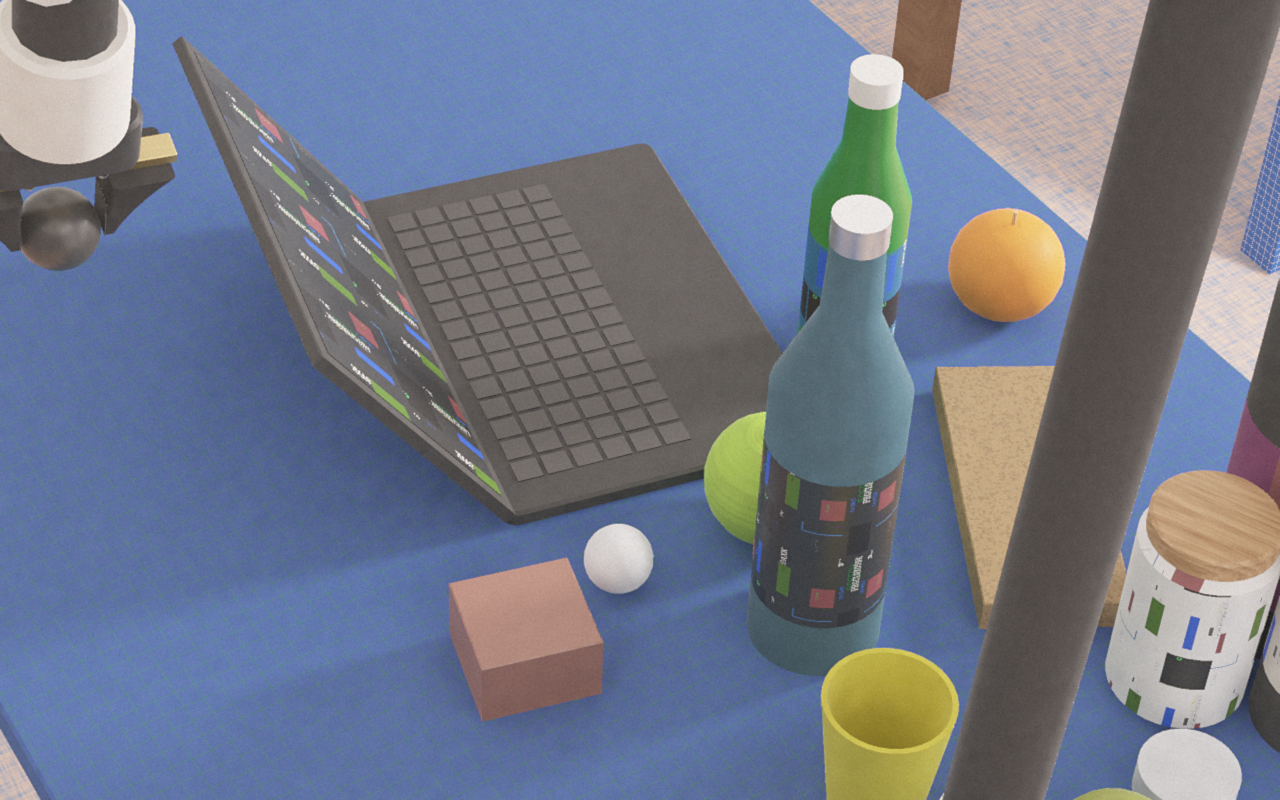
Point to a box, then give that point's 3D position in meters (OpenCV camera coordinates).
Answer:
(525, 639), at (-0.062, 0.130, 1.373)

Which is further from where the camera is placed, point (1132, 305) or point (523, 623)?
point (523, 623)

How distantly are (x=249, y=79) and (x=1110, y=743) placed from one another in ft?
2.626

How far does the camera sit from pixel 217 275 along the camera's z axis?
1653 millimetres

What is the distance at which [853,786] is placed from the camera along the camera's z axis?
1.298m

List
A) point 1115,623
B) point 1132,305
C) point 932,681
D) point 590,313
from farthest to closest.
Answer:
point 590,313 → point 1115,623 → point 932,681 → point 1132,305

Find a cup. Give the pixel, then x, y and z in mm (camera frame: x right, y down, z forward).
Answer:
(885, 717), at (130, 168, 1340)

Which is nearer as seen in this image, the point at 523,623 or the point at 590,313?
the point at 523,623

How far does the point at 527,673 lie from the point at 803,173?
519mm

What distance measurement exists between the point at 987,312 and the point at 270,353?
457mm

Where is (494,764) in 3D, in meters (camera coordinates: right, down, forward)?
(-0.078, 0.197, 1.365)

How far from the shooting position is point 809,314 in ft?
5.105

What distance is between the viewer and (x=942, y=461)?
1.548m

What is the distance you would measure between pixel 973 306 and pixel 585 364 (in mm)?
254

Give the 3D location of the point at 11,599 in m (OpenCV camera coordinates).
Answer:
(-0.357, 0.113, 1.440)

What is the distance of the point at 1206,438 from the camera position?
157.1 centimetres

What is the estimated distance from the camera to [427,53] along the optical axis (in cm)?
184.1

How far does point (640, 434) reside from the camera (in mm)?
1538

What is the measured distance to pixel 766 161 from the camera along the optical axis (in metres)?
1.761
